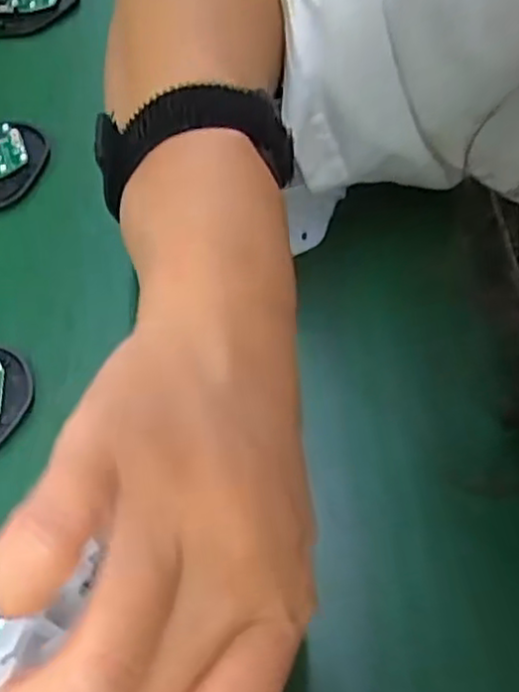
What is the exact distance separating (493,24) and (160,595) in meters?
0.227

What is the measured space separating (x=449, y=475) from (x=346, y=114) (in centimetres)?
15.1

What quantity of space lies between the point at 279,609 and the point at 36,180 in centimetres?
31.6

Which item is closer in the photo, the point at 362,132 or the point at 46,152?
the point at 362,132

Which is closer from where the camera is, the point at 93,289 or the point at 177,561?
the point at 177,561

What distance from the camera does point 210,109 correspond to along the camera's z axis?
23.8 cm

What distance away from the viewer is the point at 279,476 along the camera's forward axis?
15.9 centimetres

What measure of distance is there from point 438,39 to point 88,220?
0.658ft

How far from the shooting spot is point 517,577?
9.96 inches

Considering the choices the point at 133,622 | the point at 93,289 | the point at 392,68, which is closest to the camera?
the point at 133,622

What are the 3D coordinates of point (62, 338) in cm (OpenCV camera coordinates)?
(-10.1, -0.3, 33.2)

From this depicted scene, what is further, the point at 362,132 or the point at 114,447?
the point at 362,132

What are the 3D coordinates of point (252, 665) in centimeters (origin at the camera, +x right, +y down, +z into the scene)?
(-0.2, 6.5, 13.3)

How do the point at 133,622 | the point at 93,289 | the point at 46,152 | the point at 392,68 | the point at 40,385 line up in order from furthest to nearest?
the point at 46,152
the point at 93,289
the point at 40,385
the point at 392,68
the point at 133,622

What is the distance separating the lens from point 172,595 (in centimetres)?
13.1

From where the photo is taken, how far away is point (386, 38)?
0.886 feet

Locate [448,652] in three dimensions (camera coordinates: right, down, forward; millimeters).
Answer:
(69, 115, 252)

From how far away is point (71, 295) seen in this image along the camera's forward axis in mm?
353

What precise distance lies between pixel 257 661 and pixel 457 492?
146mm

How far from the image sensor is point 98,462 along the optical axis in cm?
13.7

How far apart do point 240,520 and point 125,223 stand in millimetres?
128

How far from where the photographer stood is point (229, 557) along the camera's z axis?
138 millimetres

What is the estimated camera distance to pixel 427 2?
0.846 feet
